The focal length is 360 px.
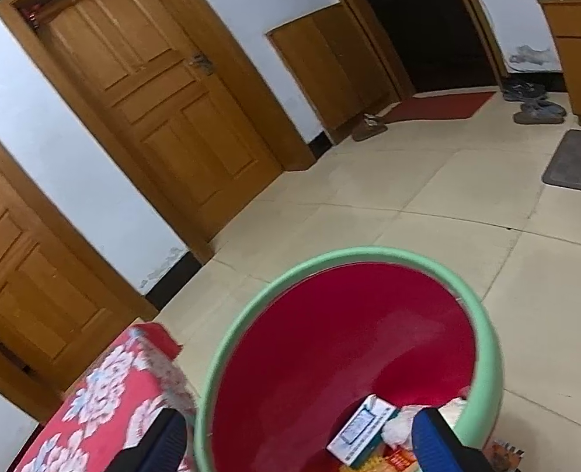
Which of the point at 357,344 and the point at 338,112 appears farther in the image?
the point at 338,112

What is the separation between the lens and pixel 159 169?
199.5 cm

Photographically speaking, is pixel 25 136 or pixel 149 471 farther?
pixel 25 136

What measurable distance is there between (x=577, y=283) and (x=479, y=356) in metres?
0.788

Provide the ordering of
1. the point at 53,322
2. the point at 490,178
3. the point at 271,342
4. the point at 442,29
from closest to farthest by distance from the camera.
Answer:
the point at 271,342 → the point at 490,178 → the point at 53,322 → the point at 442,29

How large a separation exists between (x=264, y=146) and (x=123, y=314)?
1.394m

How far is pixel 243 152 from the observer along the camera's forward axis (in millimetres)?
2302

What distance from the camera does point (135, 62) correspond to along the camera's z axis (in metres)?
1.833

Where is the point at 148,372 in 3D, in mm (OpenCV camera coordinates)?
(-152, 138, 338)

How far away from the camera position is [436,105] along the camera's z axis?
2092mm

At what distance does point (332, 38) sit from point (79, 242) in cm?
199.6

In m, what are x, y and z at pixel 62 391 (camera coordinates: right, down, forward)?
(-1.494, 0.905, 1.809)

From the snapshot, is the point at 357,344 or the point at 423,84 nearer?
the point at 357,344

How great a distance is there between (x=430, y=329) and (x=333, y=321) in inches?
3.81

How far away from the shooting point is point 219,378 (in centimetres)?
29.9

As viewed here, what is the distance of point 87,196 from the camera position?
5.216 ft

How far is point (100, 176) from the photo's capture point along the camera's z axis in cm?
161.7

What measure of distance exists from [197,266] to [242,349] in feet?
5.563

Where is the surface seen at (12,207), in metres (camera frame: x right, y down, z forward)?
(-1.494, -0.257, 1.527)

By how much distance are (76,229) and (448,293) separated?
70.11 inches

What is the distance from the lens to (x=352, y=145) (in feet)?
7.202

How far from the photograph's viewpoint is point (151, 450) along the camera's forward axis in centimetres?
7.8

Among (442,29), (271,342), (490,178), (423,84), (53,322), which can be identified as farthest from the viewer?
(423,84)
